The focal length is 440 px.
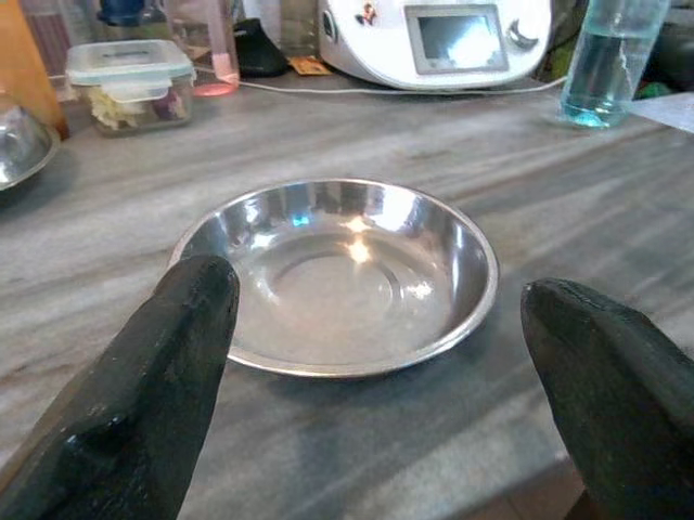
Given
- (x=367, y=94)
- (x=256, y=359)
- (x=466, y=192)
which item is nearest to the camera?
(x=256, y=359)

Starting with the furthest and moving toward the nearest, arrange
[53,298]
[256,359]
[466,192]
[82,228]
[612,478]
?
1. [466,192]
2. [82,228]
3. [53,298]
4. [256,359]
5. [612,478]

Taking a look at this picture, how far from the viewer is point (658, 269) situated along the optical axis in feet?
0.798

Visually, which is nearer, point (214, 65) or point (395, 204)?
point (395, 204)

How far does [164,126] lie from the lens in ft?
1.353

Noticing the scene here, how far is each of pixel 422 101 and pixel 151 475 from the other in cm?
47.9

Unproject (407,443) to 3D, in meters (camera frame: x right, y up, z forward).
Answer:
(0.022, -0.068, 0.159)

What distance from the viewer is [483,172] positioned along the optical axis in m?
0.343

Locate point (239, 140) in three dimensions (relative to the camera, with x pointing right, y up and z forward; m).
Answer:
(-0.097, 0.105, 0.392)

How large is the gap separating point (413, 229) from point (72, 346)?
18.2 cm

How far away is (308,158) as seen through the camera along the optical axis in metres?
0.361

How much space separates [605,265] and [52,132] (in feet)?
1.334

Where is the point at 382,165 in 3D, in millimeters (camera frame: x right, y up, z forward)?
(28, 74, 352)

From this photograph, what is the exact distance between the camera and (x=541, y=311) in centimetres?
9.4

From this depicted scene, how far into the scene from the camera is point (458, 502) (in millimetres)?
142

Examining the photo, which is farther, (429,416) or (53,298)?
(53,298)

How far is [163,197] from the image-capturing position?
30.5 cm

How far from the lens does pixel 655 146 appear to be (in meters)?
0.391

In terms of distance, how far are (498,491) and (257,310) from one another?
12.7 cm

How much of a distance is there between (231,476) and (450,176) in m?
0.260

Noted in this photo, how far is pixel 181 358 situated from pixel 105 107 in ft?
1.360

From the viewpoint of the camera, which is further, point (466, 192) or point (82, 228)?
point (466, 192)

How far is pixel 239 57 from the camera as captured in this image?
571mm
